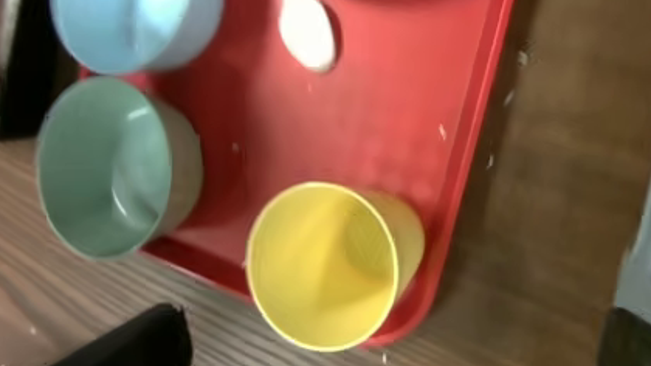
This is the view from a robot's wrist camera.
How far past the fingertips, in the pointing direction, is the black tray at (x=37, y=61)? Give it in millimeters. 308 millimeters
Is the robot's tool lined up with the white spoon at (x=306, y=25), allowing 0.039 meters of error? no
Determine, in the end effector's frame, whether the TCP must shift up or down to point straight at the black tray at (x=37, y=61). down
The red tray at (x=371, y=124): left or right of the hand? left
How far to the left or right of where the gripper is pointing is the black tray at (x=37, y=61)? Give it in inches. 10.9 inches left
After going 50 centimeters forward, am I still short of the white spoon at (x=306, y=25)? no
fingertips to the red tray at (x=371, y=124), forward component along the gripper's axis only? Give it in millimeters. 215 millimeters
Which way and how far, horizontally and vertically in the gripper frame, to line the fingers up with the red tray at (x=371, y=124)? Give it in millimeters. 12 millimeters left; 45 millimeters down
